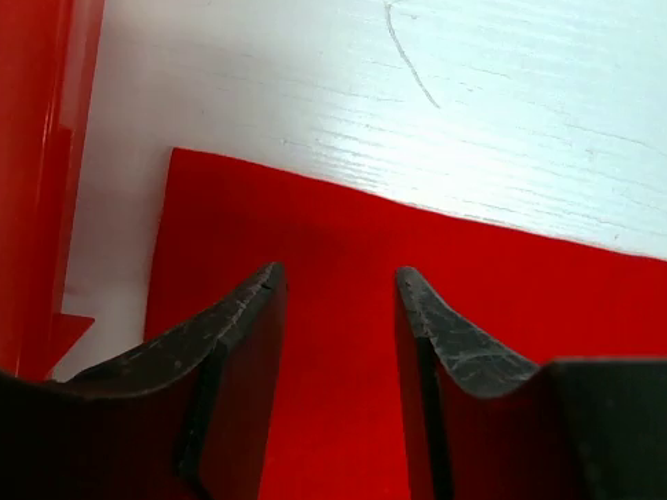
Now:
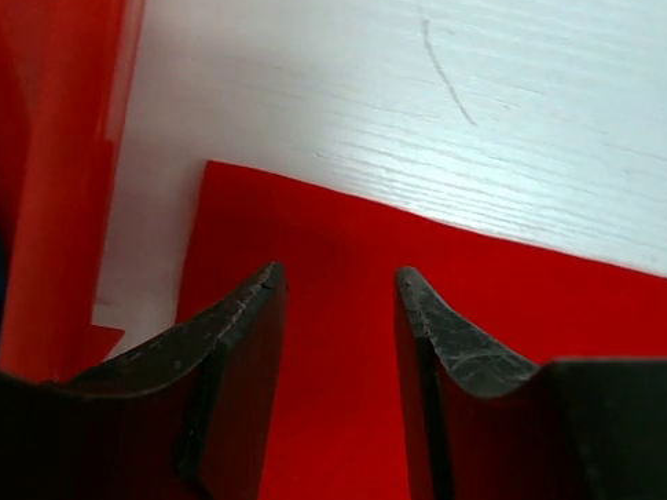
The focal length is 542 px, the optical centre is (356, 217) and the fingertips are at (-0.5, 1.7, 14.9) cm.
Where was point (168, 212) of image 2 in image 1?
[134, 201]
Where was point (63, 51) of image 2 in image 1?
[18, 39]
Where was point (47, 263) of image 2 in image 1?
[8, 251]
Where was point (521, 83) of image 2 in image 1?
[485, 66]
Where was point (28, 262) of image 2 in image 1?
out of view
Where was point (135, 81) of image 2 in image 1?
[97, 70]
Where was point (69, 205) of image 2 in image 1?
[28, 193]
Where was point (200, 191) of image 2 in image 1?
[167, 179]
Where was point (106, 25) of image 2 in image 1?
[57, 10]
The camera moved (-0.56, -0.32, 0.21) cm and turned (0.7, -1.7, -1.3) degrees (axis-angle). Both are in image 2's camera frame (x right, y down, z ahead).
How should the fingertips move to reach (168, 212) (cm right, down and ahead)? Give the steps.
Match in image 1: (134, 201)
Lens distortion: small, but the parallax is too slight for a reliable depth
Depth ≈ 18.1 cm
Right of the camera = (x - centre x) * depth / focal length = (168 - 356) * 18.1 / 542 = -6.3 cm
Down from the camera = (y - centre y) * depth / focal length = (212 - 217) * 18.1 / 542 = -0.2 cm
From the fingertips = (right, down, depth) - fingertips = (-6.3, -0.2, 18.1) - (-0.5, 1.7, 14.9) = (-5.8, -1.9, 3.2) cm
Between the fingers? no
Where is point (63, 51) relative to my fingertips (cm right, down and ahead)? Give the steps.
Match in image 1: (18, 39)
Lens distortion: small, but the parallax is too slight for a reliable depth
Depth ≈ 13.4 cm
Right of the camera = (x - centre x) * depth / focal length = (63 - 356) * 13.4 / 542 = -7.2 cm
Down from the camera = (y - centre y) * depth / focal length = (51 - 217) * 13.4 / 542 = -4.1 cm
From the fingertips = (right, down, depth) - fingertips = (-7.2, -4.1, 13.4) - (-0.5, 1.7, 14.9) = (-6.7, -5.8, -1.5) cm
Between the fingers? no
